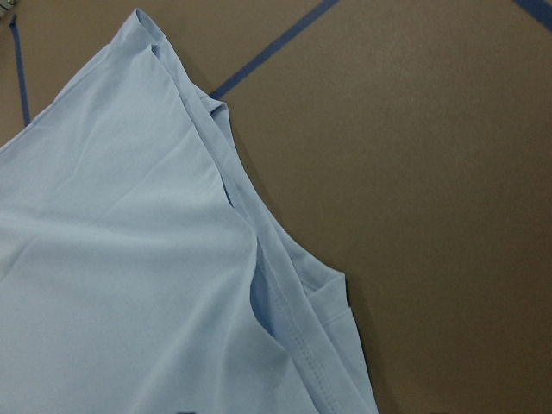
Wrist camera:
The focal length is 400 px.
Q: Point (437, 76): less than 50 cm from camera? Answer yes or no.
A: Yes.
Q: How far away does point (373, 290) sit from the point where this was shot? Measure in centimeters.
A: 21.3 cm.
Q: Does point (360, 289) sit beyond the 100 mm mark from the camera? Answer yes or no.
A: Yes.
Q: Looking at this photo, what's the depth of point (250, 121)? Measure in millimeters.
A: 287 mm.
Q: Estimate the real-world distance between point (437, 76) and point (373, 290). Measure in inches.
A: 5.0 in.
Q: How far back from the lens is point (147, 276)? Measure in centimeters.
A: 28.6 cm.
